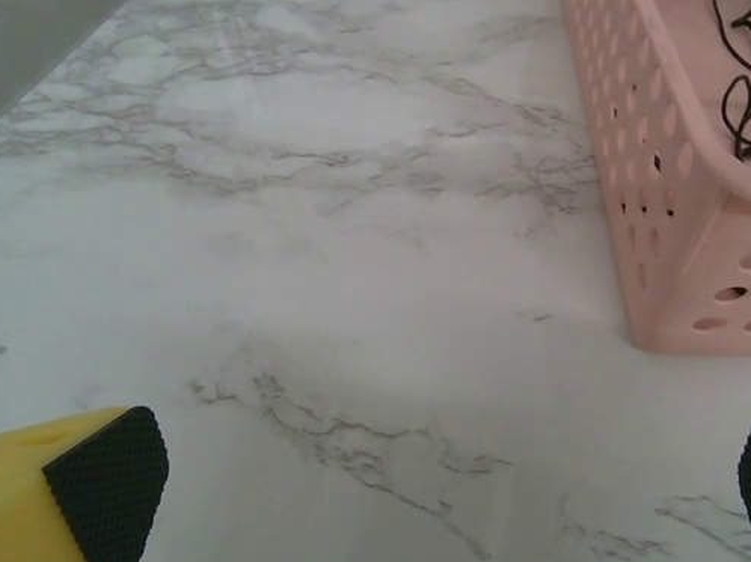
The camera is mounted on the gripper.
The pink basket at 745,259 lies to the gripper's right.
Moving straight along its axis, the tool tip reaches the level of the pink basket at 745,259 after 5.5 centimeters.
